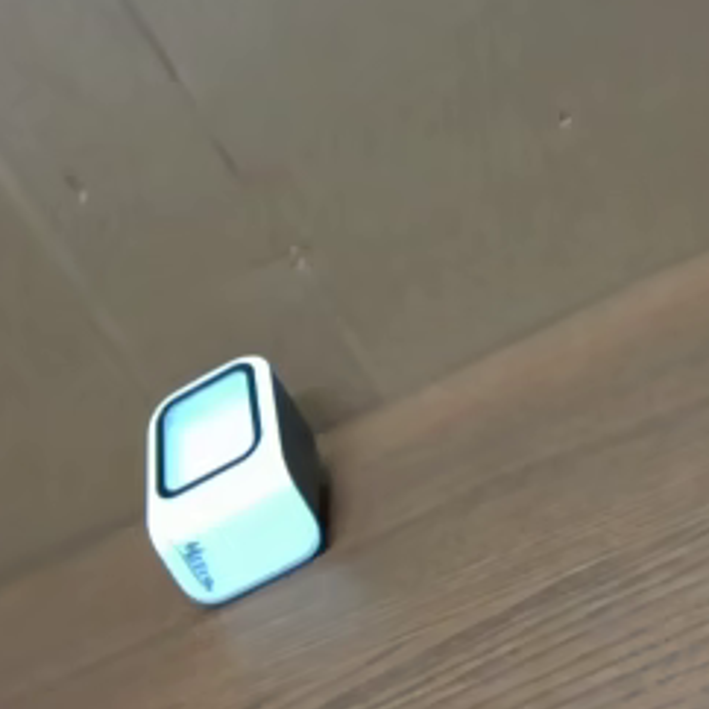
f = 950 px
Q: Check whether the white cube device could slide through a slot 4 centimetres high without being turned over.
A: No.
